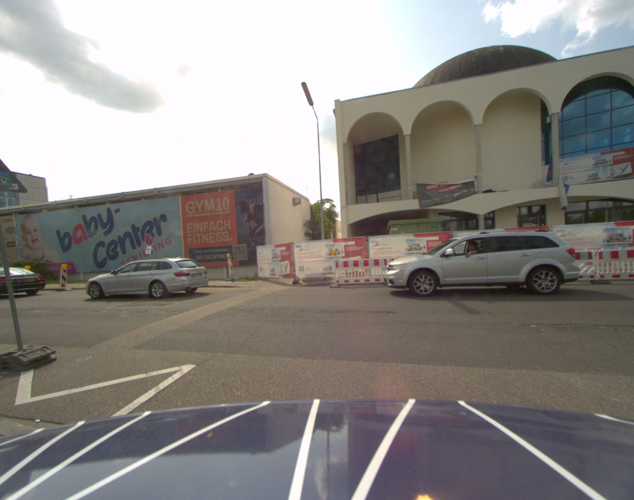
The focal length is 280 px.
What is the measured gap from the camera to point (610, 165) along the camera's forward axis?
1701 centimetres

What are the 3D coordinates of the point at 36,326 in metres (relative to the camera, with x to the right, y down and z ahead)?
(-7.27, 1.98, 7.21)

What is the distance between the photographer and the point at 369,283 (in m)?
11.0

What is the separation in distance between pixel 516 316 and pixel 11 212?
1601 inches

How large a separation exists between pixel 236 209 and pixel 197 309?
14.8 metres

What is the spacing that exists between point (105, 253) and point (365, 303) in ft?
87.4

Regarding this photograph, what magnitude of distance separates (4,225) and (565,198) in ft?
155

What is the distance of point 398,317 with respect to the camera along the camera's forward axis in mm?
6194

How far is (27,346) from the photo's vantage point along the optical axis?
220 inches

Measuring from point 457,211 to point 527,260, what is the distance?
12.0 metres

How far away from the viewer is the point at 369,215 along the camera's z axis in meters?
19.5

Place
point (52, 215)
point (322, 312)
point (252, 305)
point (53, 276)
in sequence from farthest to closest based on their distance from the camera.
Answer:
1. point (52, 215)
2. point (53, 276)
3. point (252, 305)
4. point (322, 312)

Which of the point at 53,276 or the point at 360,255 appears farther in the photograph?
the point at 53,276

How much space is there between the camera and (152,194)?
23.6 m

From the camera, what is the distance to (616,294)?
24.9ft

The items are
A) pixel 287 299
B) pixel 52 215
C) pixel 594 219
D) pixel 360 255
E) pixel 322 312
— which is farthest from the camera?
pixel 52 215

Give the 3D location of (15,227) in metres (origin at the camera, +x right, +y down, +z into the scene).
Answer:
(-29.71, -2.17, 27.83)

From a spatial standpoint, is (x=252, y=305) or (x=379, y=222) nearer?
(x=252, y=305)

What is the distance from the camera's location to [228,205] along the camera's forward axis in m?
22.2

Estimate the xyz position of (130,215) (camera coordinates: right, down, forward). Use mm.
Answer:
(-16173, -2968, 24424)

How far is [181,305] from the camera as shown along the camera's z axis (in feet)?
30.4

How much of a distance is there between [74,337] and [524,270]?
417 inches

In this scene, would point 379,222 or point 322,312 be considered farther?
point 379,222
